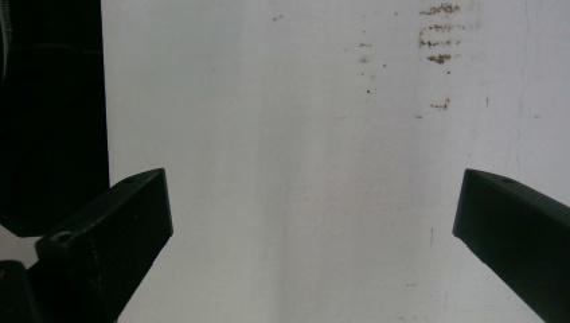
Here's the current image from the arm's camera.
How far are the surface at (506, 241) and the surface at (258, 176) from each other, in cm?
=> about 15.6 cm
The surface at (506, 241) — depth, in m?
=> about 0.078 m
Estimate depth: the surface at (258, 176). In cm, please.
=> about 21.2 cm
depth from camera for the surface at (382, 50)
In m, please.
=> about 0.206 m
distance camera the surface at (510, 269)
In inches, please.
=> about 3.0 in
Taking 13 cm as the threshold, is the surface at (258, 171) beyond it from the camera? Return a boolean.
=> true
